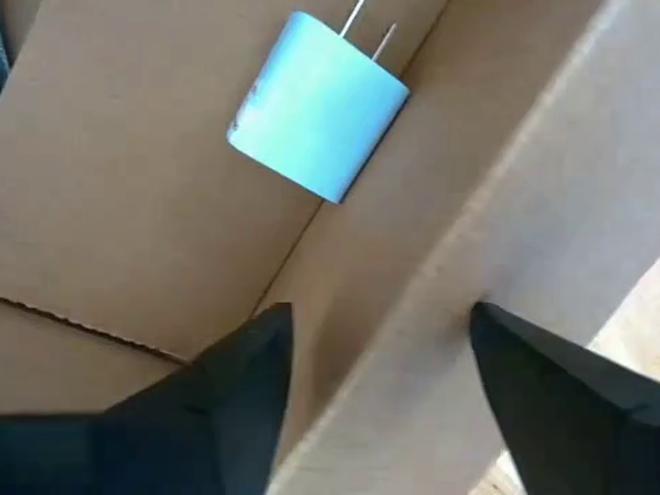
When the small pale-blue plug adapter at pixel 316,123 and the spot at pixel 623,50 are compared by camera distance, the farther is the small pale-blue plug adapter at pixel 316,123.
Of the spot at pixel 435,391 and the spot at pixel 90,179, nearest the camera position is the spot at pixel 435,391.
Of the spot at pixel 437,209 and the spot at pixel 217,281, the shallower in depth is the spot at pixel 437,209.
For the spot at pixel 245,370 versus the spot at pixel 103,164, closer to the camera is the spot at pixel 245,370.
